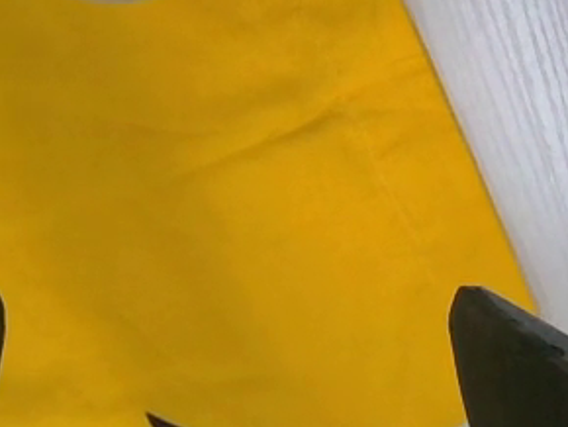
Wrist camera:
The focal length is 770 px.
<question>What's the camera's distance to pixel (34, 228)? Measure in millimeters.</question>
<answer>403 millimetres.</answer>
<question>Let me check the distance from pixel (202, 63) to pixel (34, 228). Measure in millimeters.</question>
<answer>130 millimetres.</answer>
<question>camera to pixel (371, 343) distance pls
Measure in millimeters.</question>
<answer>411 millimetres.</answer>
